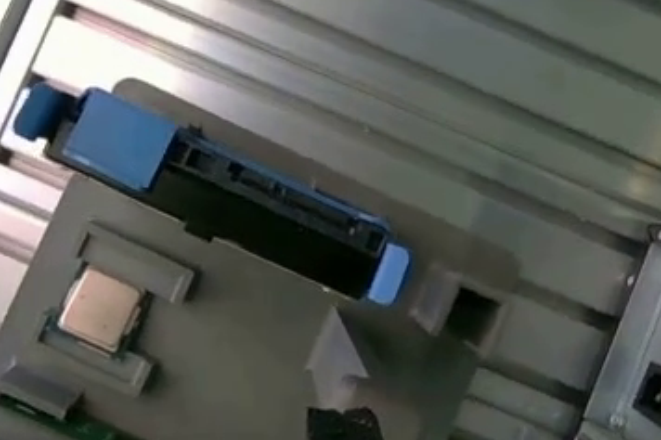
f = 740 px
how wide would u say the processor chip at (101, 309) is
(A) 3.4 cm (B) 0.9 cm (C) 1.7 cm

A

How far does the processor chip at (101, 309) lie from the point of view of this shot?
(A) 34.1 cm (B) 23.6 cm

A

